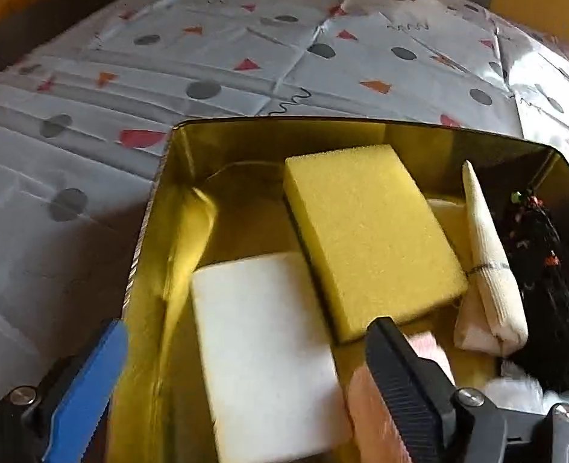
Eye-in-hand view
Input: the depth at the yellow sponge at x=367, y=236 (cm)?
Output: About 17.6 cm.
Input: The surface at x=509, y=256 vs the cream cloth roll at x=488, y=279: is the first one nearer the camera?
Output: No.
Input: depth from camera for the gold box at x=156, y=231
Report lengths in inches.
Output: About 6.6 in.
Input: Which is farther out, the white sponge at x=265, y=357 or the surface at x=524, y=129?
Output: The surface at x=524, y=129.
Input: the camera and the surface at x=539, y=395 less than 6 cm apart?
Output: No.
